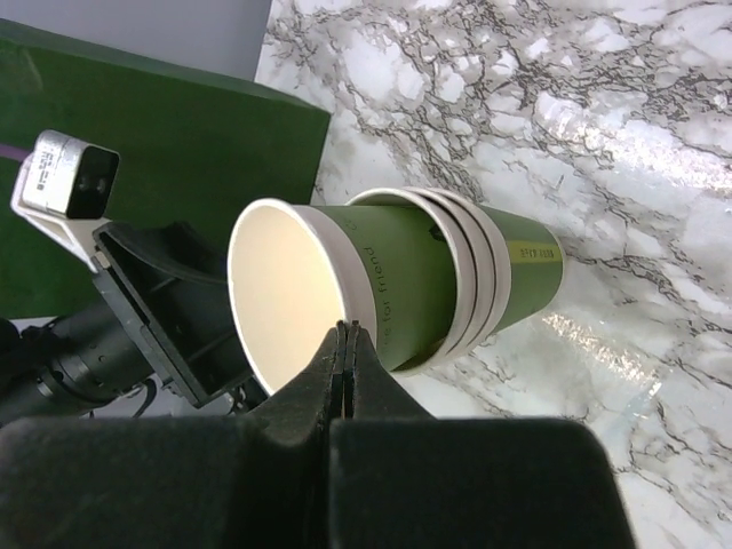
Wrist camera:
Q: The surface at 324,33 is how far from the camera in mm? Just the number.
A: 445
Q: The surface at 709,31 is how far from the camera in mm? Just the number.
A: 227
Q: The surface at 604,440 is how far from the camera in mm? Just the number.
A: 277
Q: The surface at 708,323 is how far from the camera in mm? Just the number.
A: 235
